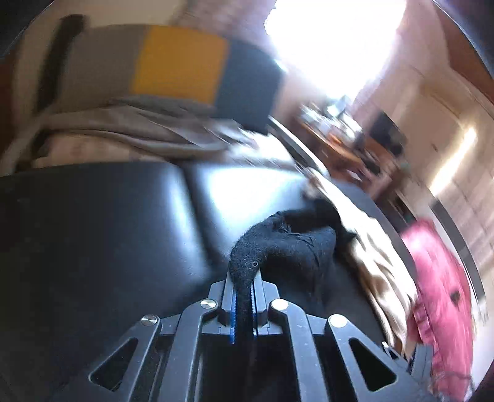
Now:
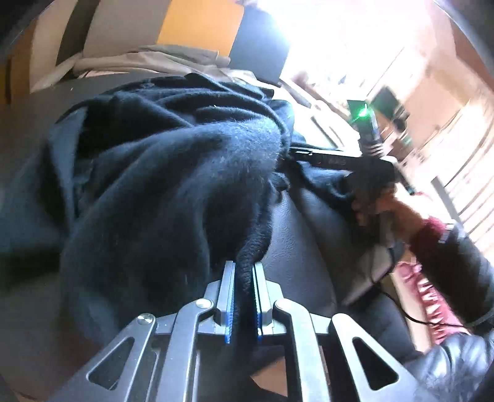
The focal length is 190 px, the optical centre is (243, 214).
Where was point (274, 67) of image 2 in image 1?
[262, 111]
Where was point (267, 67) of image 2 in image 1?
[254, 112]
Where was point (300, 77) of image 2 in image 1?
[294, 113]
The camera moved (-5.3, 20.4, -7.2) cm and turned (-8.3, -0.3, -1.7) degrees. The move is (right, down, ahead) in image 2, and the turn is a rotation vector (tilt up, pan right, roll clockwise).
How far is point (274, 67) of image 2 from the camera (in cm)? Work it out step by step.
Match in image 1: (262, 111)
Lens distortion: too large to triangulate
Estimated depth ≈ 89.1 cm
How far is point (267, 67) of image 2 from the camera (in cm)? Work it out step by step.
Match in image 1: (254, 112)
Lens distortion: too large to triangulate
Estimated depth ≈ 87.5 cm
